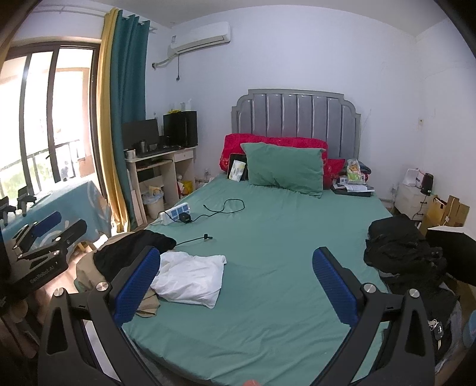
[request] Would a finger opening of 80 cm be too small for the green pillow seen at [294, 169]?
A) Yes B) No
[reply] B
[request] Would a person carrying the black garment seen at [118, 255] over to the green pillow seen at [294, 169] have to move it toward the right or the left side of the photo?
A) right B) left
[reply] A
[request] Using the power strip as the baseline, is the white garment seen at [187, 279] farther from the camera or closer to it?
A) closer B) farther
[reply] A
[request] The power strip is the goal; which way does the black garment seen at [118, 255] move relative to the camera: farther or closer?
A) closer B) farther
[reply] B
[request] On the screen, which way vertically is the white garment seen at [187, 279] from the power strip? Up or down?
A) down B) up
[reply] A
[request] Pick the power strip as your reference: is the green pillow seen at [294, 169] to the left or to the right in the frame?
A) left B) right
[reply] B
